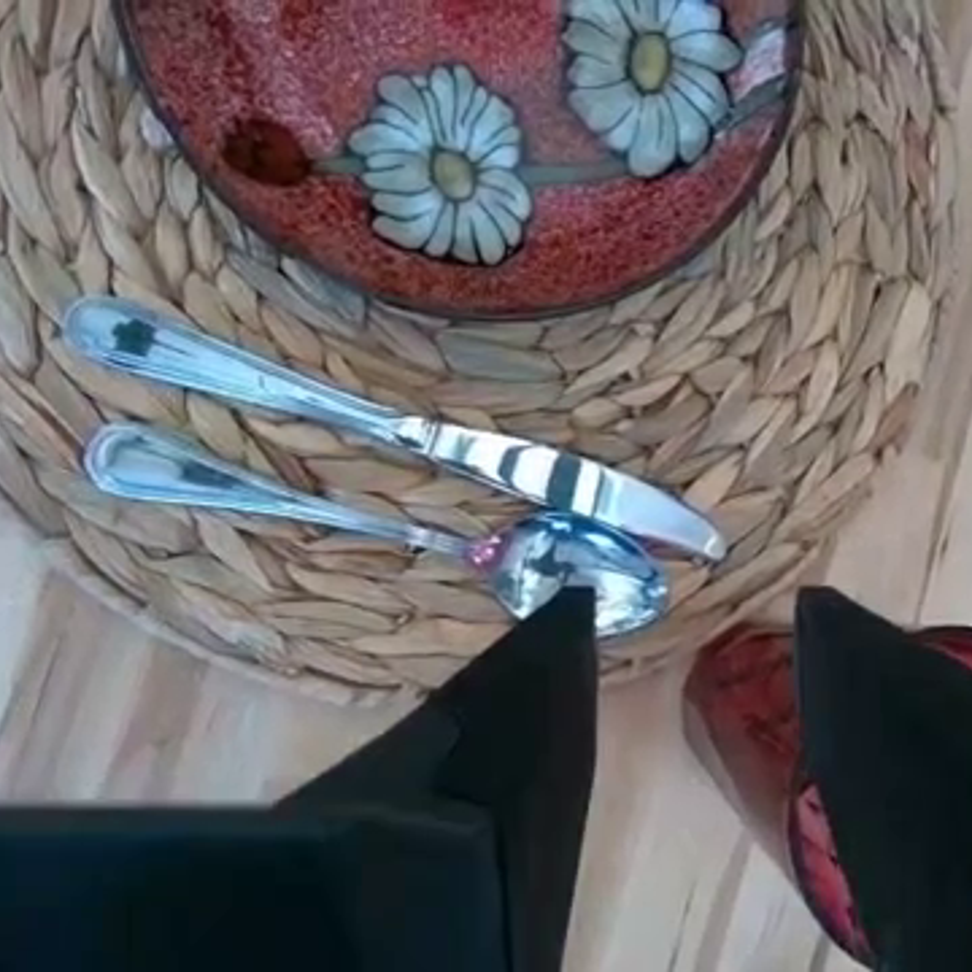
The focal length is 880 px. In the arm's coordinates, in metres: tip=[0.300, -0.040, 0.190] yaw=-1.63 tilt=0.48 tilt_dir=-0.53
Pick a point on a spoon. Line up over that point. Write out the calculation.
Spoon: pixel (552, 552)
Spot straight below the gripper: (520, 576)
Offset right in the picture ≈ 0.006 m
Offset up in the picture ≈ 0.009 m
Picture right, in the arm's axes = (cos(yaw), sin(yaw)) = (cos(-1.63), sin(-1.63)) = (-0.059, -0.998)
Picture up, in the arm's axes = (-sin(yaw), cos(yaw)) = (0.998, -0.059)
Move = offset right × picture right + offset up × picture up = 0.006 × (-0.059, -0.998) + 0.009 × (0.998, -0.059) = (0.009, -0.007) m
Target = tip + move = (0.300, -0.040) + (0.009, -0.007) = (0.309, -0.047) m
Distance to move = √(0.009² + (-0.007)²) = 0.011 m
Lined up before moving (within 0.02 m)? 0.011 < 0.02, so yes
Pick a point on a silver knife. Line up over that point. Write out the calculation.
Silver knife: pixel (120, 333)
Spot straight below the gripper: (520, 576)
Offset right in the picture ≈ -0.123 m
Offset up in the picture ≈ 0.074 m
Picture right, in the arm's axes = (cos(yaw), sin(yaw)) = (cos(-1.63), sin(-1.63)) = (-0.059, -0.998)
Picture up, in the arm's axes = (-sin(yaw), cos(yaw)) = (0.998, -0.059)
Move = offset right × picture right + offset up × picture up = -0.123 × (-0.059, -0.998) + 0.074 × (0.998, -0.059) = (0.081, 0.118) m
Target = tip + move = (0.300, -0.040) + (0.081, 0.118) = (0.381, 0.078) m
Distance to move = √(0.081² + 0.118²) = 0.143 m
Lined up before moving (within 0.02 m)? 0.143 ≥ 0.02, so no
